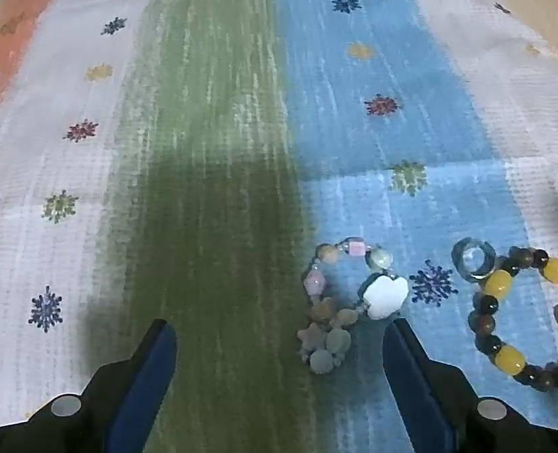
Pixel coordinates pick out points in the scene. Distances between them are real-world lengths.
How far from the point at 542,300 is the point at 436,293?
57 millimetres

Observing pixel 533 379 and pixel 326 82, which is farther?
pixel 326 82

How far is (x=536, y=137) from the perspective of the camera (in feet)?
0.706

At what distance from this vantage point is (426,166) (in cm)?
21.0

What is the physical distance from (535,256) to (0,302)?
0.907ft

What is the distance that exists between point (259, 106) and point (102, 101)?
0.106 meters

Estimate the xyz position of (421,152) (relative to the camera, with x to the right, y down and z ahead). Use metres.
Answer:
(0.078, -0.041, 0.215)

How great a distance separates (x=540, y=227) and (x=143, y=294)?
204 millimetres

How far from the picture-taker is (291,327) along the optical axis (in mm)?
174

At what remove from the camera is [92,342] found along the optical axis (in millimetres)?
170

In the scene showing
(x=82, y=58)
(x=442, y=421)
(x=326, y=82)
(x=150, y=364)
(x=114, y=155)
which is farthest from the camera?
(x=82, y=58)

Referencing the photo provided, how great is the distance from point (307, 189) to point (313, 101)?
64mm

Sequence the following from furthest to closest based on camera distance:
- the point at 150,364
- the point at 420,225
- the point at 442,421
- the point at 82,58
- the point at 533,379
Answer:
the point at 82,58, the point at 420,225, the point at 533,379, the point at 150,364, the point at 442,421

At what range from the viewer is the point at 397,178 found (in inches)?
8.18

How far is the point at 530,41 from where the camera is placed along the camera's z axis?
0.265 m

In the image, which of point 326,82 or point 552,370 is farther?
point 326,82

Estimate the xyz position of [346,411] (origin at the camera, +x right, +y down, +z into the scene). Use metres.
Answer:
(0.027, 0.075, 0.155)

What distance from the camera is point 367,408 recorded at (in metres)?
0.155

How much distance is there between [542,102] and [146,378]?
278 millimetres

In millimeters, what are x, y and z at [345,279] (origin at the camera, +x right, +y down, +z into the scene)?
(30, 24, 184)

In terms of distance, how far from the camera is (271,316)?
0.581ft

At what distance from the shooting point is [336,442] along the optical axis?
0.149m
